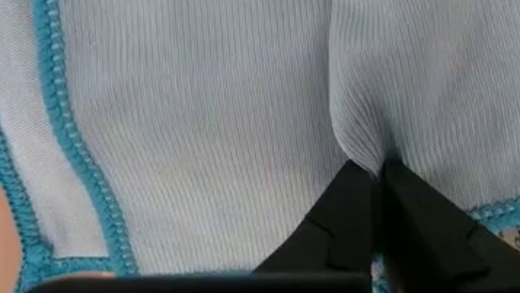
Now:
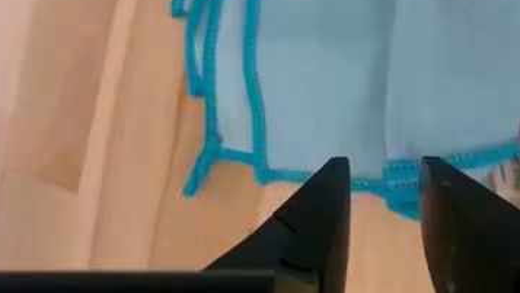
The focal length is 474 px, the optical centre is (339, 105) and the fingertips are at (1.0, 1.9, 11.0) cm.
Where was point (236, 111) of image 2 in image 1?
[66, 200]
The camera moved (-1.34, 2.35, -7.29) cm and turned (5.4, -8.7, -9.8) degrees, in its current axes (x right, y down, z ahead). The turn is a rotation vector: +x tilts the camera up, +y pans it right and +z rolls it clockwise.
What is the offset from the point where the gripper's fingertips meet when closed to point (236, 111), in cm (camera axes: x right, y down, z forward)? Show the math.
Same point in image 1: (66, 200)
Lens distortion: small
Without the rotation = (66, 200) rotated by (-5.4, 8.7, 9.8) degrees = (136, 199)
Parallax in x = 136 - 236 = -100 px
Pixels from centre = 136 - 339 = -203 px
Depth = (focal length * move right - pixels from centre * move ahead) / parallax = (474 * (-1.34) - (-203) * (-7.29)) / (-100) = (-635.16 - 1479.87) / (-100) = -2115.03 / (-100) = 21.2 cm
Right of the camera = (x - centre x) * depth / focal length = (236 - 339) * 21.2 / 474 = -4.6 cm
Down from the camera = (y - centre y) * depth / focal length = (111 - 105) * 21.2 / 474 = 0.3 cm
From the fingertips = (right, down, depth) - fingertips = (-4.6, 0.3, 21.2) - (1.0, 1.9, 11.0) = (-5.6, -1.6, 10.2) cm
If I closed now, would that point be between the fingertips? no
